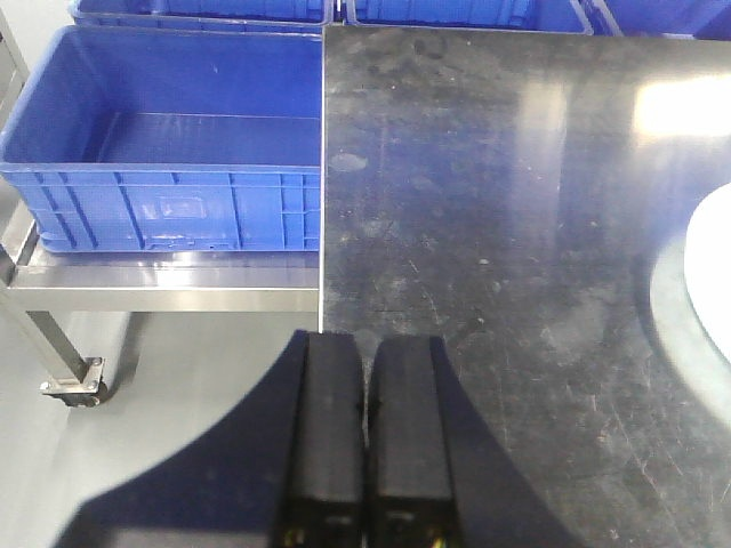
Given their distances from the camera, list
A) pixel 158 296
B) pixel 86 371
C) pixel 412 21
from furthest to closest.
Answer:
1. pixel 412 21
2. pixel 86 371
3. pixel 158 296

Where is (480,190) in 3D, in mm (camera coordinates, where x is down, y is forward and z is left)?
(-38, 371, -83)

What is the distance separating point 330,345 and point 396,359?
0.048 feet

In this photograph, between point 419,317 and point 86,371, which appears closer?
point 419,317

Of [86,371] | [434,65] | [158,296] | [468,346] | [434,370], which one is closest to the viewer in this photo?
[434,370]

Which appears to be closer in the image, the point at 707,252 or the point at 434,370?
the point at 434,370

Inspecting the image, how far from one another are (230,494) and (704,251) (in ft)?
1.135

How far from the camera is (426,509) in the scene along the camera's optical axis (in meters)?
0.076

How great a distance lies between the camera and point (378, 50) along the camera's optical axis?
0.474 meters

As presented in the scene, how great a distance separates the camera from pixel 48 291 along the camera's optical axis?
770 mm

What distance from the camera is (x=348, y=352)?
0.111 meters

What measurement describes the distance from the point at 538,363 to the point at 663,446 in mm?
65

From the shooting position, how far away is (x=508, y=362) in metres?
0.289

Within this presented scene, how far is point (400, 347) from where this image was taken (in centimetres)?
11.0

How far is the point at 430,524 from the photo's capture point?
77 mm

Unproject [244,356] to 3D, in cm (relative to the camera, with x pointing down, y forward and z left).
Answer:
(22.5, 118.0, 22.4)

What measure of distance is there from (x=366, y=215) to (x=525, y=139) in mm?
142

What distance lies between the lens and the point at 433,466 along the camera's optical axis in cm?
8.2

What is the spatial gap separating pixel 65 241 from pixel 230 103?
0.378 m

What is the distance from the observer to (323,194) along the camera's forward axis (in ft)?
1.179

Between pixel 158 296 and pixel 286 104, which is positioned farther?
pixel 286 104

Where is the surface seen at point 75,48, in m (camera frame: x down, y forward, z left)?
(-0.317, 0.905, 0.438)

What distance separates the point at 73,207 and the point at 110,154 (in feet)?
0.767
